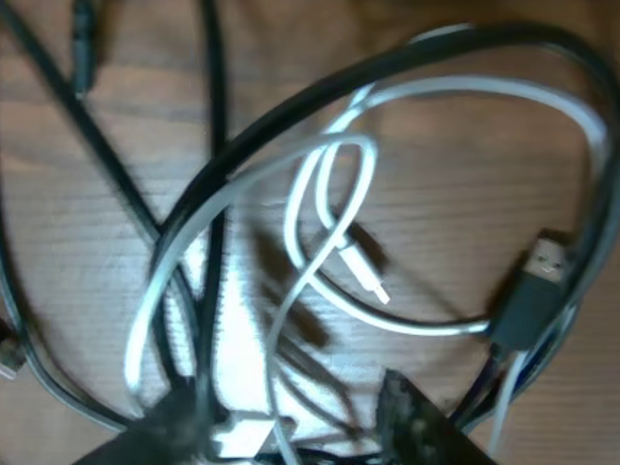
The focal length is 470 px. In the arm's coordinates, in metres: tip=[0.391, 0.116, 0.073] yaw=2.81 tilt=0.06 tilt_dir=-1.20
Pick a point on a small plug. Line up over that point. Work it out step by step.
Small plug: pixel (361, 267)
Going straight down, the gripper lands at: (288, 265)
Gap right in the picture: about 0.026 m
Gap up in the picture: about 0.002 m
Picture right, in the arm's axes = (cos(yaw), sin(yaw)) = (cos(2.81), sin(2.81)) = (-0.946, 0.326)
Picture up, in the arm's axes = (-sin(yaw), cos(yaw)) = (-0.326, -0.946)
Move = gap right * picture right + gap up * picture up = 0.026 * (-0.946, 0.326) + 0.002 * (-0.326, -0.946) = (-0.025, 0.007) m
Target = tip + move = (0.391, 0.116) + (-0.025, 0.007) = (0.366, 0.123) m
Distance to move = sqrt((-0.025)^2 + 0.007^2) = 0.026 m
Lined up to begin with (within 0.02 m)? 0.026 >= 0.02, so no
